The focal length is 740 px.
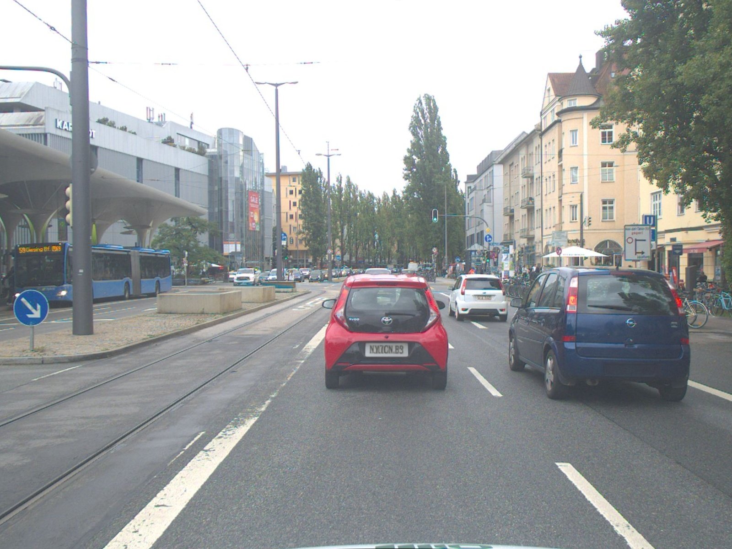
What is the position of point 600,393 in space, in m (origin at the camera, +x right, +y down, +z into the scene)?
(3.01, 1.45, 9.39)

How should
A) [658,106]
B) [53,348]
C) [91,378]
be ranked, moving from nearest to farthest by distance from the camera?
[91,378]
[53,348]
[658,106]

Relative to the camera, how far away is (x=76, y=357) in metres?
12.5

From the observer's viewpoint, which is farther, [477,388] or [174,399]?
[477,388]

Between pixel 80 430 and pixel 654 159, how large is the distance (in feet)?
85.3

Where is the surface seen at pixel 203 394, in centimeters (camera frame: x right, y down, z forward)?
(-198, 140, 911)

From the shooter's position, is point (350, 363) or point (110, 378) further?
point (110, 378)

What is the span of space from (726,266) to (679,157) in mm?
4411

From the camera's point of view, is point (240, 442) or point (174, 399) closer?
point (240, 442)

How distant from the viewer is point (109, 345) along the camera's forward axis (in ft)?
46.2

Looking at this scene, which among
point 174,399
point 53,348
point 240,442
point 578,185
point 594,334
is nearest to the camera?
point 240,442

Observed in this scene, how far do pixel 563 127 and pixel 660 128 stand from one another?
53.0 metres

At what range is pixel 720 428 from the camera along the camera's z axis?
7.33m

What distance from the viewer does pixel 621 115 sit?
31644 mm

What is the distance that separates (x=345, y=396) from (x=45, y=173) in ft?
104

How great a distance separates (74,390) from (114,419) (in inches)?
90.6

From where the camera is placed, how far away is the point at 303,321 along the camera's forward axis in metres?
22.7

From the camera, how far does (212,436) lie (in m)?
6.80

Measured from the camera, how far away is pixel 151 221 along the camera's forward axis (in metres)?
58.5

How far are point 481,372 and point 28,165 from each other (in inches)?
1165

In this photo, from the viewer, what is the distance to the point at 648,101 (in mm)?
25287

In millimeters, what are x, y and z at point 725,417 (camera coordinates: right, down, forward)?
(3892, 1479, 7865)

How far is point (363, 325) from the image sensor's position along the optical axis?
9.09 metres
